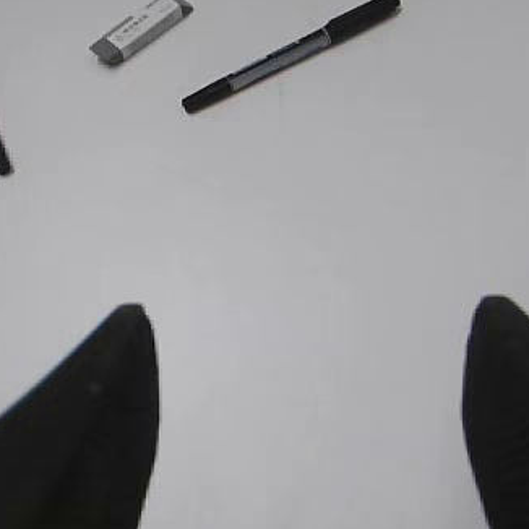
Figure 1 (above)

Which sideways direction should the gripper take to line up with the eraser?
Left.

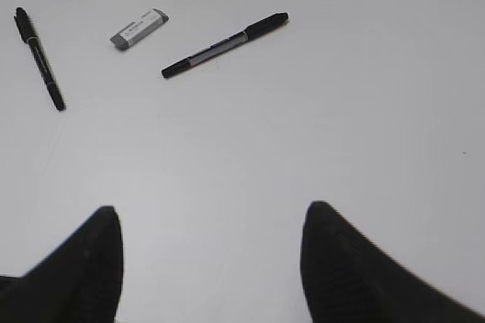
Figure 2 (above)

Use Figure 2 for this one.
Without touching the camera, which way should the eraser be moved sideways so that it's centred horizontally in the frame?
Right.

